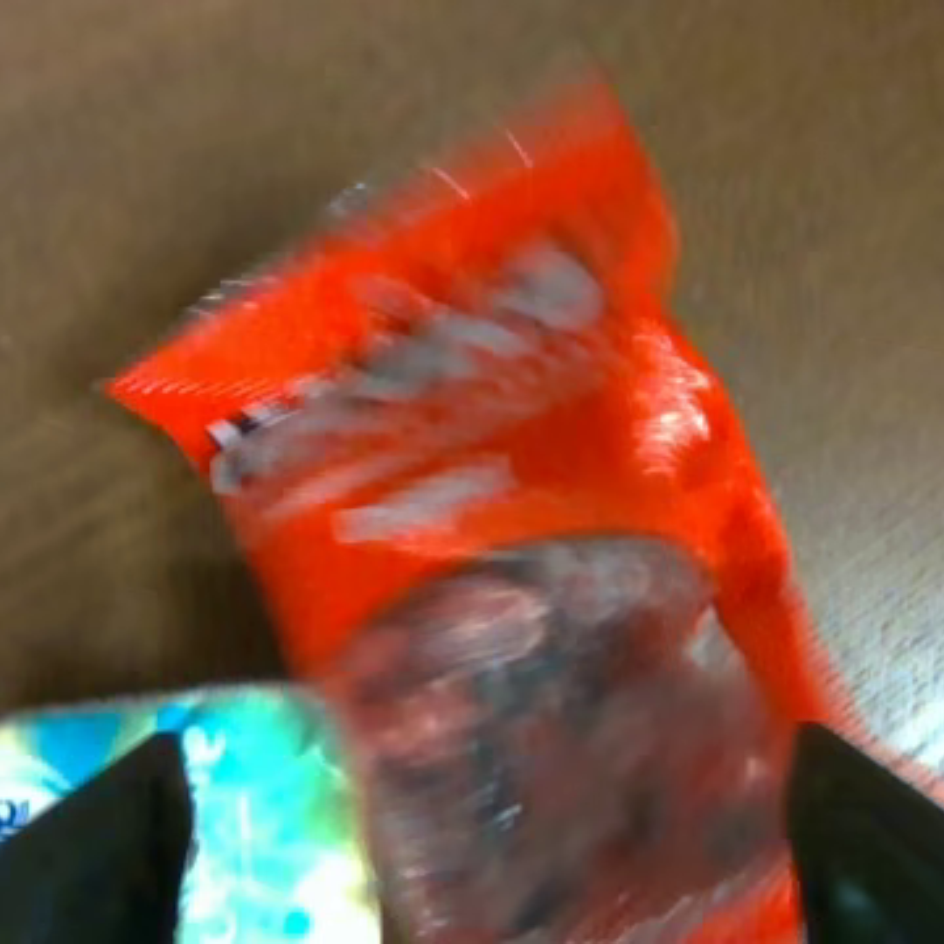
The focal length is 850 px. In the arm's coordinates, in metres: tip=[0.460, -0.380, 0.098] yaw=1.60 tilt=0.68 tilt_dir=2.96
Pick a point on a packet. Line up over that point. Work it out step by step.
Packet: pixel (436, 397)
Where the gripper would land: (424, 717)
Offset right in the picture ≈ 0.000 m
Offset up in the picture ≈ 0.067 m
Picture right, in the arm's axes = (cos(yaw), sin(yaw)) = (cos(1.60), sin(1.60)) = (-0.029, 1.000)
Picture up, in the arm's axes = (-sin(yaw), cos(yaw)) = (-1.000, -0.029)
Move = offset right × picture right + offset up × picture up = 0.000 × (-0.029, 1.000) + 0.067 × (-1.000, -0.029) = (-0.067, -0.002) m
New position = tip + move = (0.460, -0.380) + (-0.067, -0.002) = (0.393, -0.382) m
Distance to move = √((-0.067)² + (-0.002)²) = 0.067 m
Lined up before the move (within 0.02 m)? 0.067 ≥ 0.02, so no
